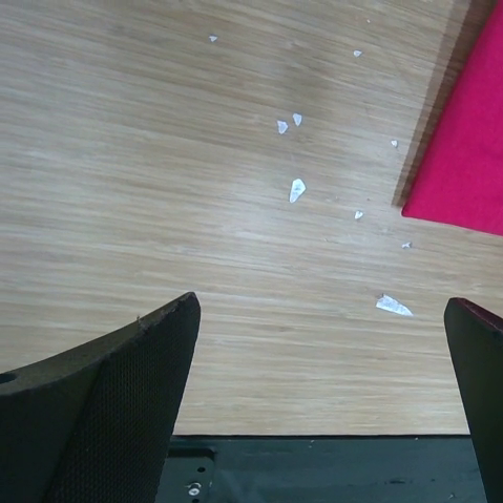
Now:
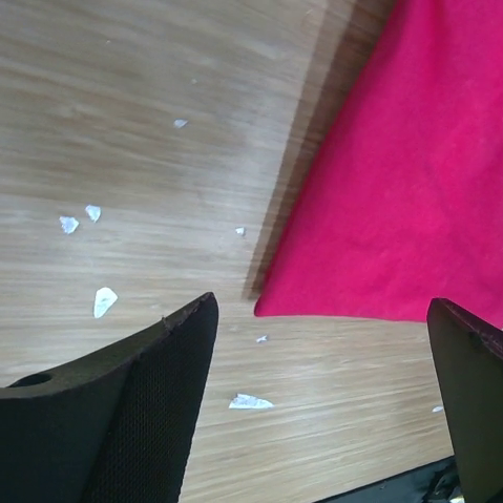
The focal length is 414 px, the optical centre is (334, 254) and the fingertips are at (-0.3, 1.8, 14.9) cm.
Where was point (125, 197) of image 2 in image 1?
[318, 109]
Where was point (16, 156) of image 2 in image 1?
[257, 76]
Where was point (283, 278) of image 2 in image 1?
[424, 189]
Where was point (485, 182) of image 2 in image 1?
out of view
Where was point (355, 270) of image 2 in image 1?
[487, 178]
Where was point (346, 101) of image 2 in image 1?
[481, 31]
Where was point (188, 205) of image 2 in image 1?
[359, 118]
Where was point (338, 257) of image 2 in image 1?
[473, 165]
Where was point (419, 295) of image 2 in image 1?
out of view
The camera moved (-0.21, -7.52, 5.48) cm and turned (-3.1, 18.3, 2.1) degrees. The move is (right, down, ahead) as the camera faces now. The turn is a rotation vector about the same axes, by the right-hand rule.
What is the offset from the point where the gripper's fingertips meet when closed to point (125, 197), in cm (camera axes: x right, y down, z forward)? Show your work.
Match in image 1: (318, 109)
Lens distortion: small
Without the rotation = (318, 109) rotated by (3.1, -18.3, -2.1) degrees = (171, 75)
Parallax in y = 75 − 197 = -122 px
Pixels from centre = 75 − 254 = -179 px
Depth = (focal length × move down − pixels from centre × move ahead) / parallax = (414 × (-7.52) − (-179) × 5.48) / (-122) = (-3113.28 − (-980.92)) / (-122) = -2132.36 / (-122) = 17.5 cm
Right of the camera = (x − centre x) × depth / focal length = (125 − 334) × 17.5 / 414 = -8.8 cm
Down from the camera = (y − centre y) × depth / focal length = (197 − 254) × 17.5 / 414 = -2.4 cm
Offset = (right, down, depth) − fingertips = (-8.8, -2.4, 17.5) − (-0.3, 1.8, 14.9) = (-8.5, -4.2, 2.6) cm
Between the fingers? no
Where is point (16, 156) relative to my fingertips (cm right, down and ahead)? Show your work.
Match in image 1: (257, 76)
Lens distortion: small
Without the rotation = (257, 76) rotated by (3.1, -18.3, -2.1) degrees = (93, 30)
Parallax in y = 30 − 156 = -126 px
Pixels from centre = 30 − 254 = -224 px
Depth = (focal length × move down − pixels from centre × move ahead) / parallax = (414 × (-7.52) − (-224) × 5.48) / (-126) = (-3113.28 − (-1227.52)) / (-126) = -1885.76 / (-126) = 15.0 cm
Right of the camera ≈ -11.7 cm
Down from the camera ≈ -3.6 cm
Offset = (right, down, depth) − fingertips = (-11.7, -3.6, 15.0) − (-0.3, 1.8, 14.9) = (-11.4, -5.4, 0.1) cm
Between the fingers? no
